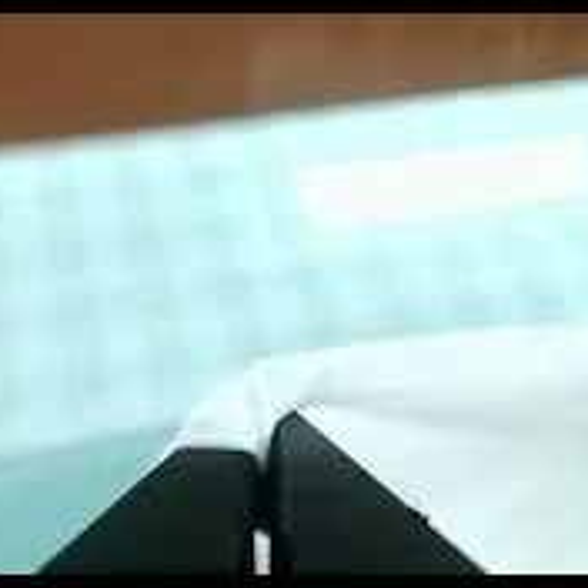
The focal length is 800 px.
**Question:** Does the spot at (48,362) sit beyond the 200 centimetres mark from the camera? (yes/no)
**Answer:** no

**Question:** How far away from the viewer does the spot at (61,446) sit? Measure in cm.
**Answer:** 66.5 centimetres

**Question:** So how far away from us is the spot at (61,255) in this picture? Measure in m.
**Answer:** 0.771 metres

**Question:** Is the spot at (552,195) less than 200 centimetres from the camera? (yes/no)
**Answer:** yes

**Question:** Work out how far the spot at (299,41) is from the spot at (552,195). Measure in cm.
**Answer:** 34.6 centimetres

